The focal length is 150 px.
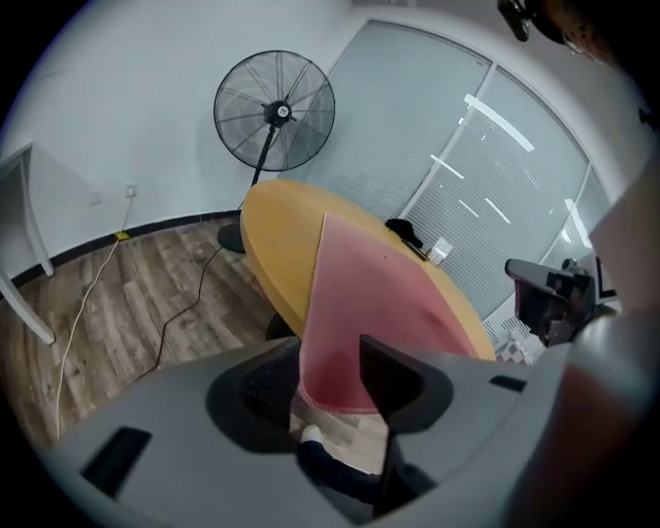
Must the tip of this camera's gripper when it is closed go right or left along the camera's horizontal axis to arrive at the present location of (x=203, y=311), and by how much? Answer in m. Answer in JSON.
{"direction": "left", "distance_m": 0.620}

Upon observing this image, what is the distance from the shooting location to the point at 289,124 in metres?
0.718

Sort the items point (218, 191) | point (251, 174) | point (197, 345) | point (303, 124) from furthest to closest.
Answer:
1. point (251, 174)
2. point (218, 191)
3. point (303, 124)
4. point (197, 345)

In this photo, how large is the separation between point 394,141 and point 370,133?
159 millimetres

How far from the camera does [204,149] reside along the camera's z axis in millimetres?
653

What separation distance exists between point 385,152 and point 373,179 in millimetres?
190

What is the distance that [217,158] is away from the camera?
0.762m

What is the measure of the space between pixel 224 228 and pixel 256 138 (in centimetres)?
72.4

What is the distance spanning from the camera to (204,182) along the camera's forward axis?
31.52 inches

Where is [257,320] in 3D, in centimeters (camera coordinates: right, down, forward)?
(-38.6, 29.2, 76.2)

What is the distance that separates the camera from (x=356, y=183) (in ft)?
3.099

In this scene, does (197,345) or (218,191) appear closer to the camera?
(197,345)

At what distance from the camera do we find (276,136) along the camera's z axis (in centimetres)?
74.6

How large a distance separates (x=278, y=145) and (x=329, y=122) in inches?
13.51

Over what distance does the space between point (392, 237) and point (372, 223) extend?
108 millimetres

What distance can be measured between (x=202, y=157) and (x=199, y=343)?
104.0cm

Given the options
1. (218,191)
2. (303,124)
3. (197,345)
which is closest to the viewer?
(197,345)

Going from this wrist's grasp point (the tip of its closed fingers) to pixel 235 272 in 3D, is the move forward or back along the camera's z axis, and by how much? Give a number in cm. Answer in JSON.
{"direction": "forward", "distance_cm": 79.2}

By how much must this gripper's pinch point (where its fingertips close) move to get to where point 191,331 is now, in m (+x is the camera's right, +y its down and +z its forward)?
(-0.622, 0.240, 0.414)

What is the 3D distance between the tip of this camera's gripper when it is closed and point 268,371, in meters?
0.062

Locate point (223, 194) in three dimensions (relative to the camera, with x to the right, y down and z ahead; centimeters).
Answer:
(-81.5, -54.6, 99.6)

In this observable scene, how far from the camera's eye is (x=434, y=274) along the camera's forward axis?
0.558 m

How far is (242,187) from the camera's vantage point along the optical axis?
109.5 centimetres

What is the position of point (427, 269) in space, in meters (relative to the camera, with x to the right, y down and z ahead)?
(0.383, 0.016, 0.552)

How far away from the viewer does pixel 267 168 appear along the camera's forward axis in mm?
843

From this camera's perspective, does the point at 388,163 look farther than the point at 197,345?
Yes

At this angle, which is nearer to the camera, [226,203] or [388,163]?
[388,163]
